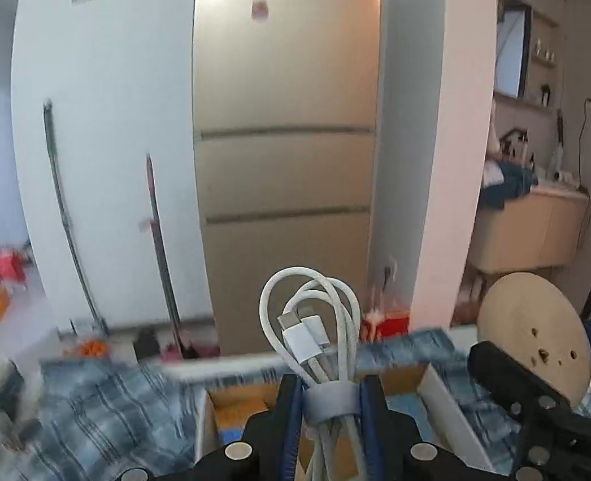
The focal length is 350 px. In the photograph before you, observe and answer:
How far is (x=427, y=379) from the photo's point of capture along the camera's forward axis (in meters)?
0.33

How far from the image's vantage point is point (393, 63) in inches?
52.38

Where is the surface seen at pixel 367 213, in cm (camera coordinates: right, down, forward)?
(22.3, -8.8, 107.3)

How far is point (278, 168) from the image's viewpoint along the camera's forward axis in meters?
0.97

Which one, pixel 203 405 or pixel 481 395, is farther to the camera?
pixel 481 395

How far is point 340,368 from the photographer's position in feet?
0.39

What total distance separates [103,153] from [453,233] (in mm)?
1477

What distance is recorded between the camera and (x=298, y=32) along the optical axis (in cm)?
83.6

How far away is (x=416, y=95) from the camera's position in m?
1.19

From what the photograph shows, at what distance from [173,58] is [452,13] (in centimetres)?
105.0

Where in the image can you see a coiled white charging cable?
(313, 331)

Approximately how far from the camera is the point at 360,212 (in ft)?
3.50

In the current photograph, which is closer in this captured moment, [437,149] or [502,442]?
[502,442]

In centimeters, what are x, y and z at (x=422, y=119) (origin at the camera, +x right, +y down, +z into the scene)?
(45.5, -46.3, 117.4)

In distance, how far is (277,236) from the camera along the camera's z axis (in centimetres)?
104.2

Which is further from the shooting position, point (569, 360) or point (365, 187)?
point (365, 187)

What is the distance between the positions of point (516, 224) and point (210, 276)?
1.24 m

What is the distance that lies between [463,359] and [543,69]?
1993mm
